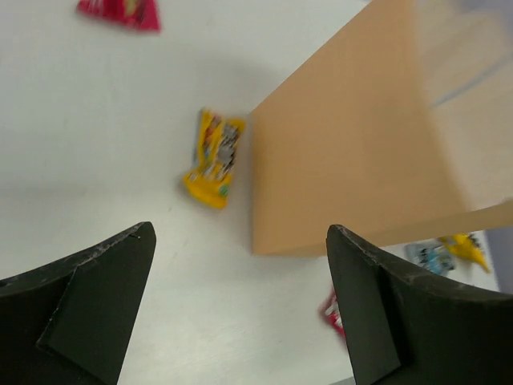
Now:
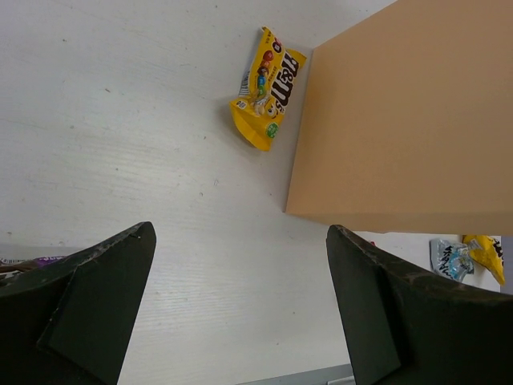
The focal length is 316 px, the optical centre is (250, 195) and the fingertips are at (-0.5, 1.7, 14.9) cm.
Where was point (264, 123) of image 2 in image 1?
[215, 186]
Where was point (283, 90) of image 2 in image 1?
[227, 155]
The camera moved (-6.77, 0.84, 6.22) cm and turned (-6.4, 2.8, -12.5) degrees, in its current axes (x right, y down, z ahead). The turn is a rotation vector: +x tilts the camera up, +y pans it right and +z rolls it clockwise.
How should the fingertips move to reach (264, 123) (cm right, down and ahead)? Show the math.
In image 1: (215, 186)
Lens distortion: small
With the camera's turn undone = (215, 186) rotated by (6.4, -2.8, 12.5) degrees = (206, 141)
Shift in x = 206 - 264 = -58 px
Pixels from centre = 206 - 250 = -44 px
Depth = (focal length * move right - pixels from centre * move ahead) / shift = (316 * (-6.77) - (-44) * 6.22) / (-58) = (-2139.32 - (-273.68)) / (-58) = -1865.64 / (-58) = 32.2 cm
Right of the camera = (x - centre x) * depth / focal length = (264 - 250) * 32.2 / 316 = 1.4 cm
Down from the camera = (y - centre y) * depth / focal length = (123 - 195) * 32.2 / 316 = -7.3 cm
Offset = (right, down, depth) - fingertips = (1.4, -7.3, 32.2) - (-0.5, 1.7, 14.9) = (1.9, -9.0, 17.3) cm
Is that point where the fingertips would close? no
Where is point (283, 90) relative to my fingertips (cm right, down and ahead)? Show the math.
In image 1: (227, 155)
Lens distortion: small
With the camera's turn undone = (227, 155) rotated by (6.4, -2.8, 12.5) degrees = (224, 113)
Shift in x = 224 - 283 = -59 px
Pixels from centre = 224 - 250 = -26 px
Depth = (focal length * move right - pixels from centre * move ahead) / shift = (316 * (-6.77) - (-26) * 6.22) / (-59) = (-2139.32 - (-161.72)) / (-59) = -1977.6 / (-59) = 33.5 cm
Right of the camera = (x - centre x) * depth / focal length = (283 - 250) * 33.5 / 316 = 3.5 cm
Down from the camera = (y - centre y) * depth / focal length = (90 - 195) * 33.5 / 316 = -11.1 cm
Offset = (right, down, depth) - fingertips = (3.5, -11.1, 33.5) - (-0.5, 1.7, 14.9) = (4.0, -12.8, 18.6) cm
Is that point where the fingertips would close? no
